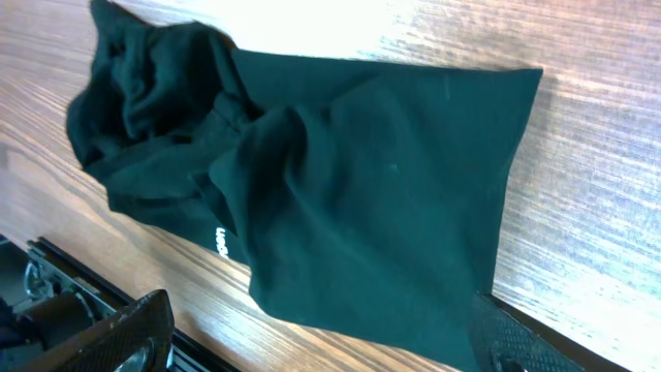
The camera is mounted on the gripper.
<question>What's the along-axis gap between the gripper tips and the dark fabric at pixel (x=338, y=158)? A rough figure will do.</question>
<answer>4 in.</answer>
